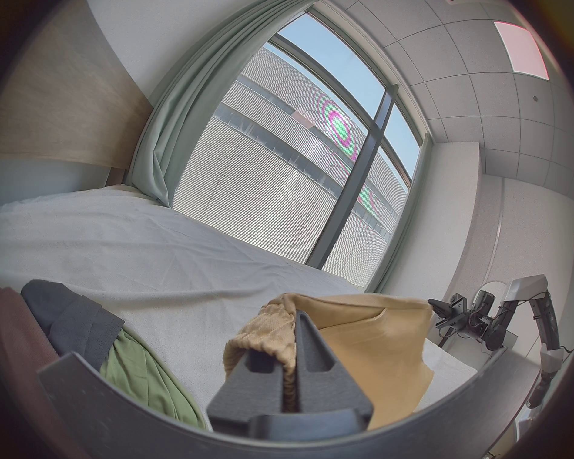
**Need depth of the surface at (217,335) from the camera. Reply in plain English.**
I'd say 0.8 feet.

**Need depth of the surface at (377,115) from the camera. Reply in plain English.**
I'd say 4.8 feet.

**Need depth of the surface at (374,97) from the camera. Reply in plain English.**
I'd say 4.7 feet.

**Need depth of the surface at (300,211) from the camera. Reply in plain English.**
I'd say 4.3 feet.

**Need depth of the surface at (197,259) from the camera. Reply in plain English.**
I'd say 1.5 feet.

